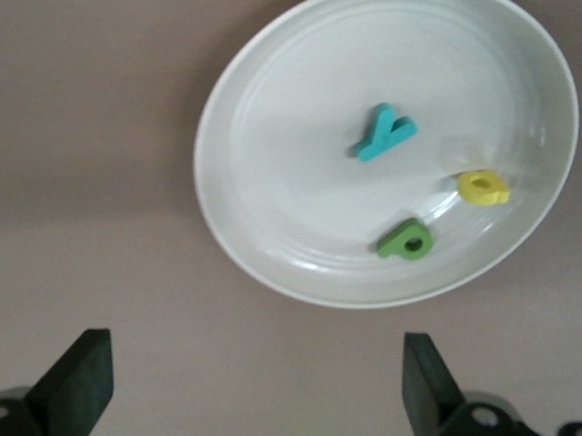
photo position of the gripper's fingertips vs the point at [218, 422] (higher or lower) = Higher.
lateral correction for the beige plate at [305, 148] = Right.
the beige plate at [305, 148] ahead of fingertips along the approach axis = 0.112 m.
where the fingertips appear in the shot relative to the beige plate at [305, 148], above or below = Below.
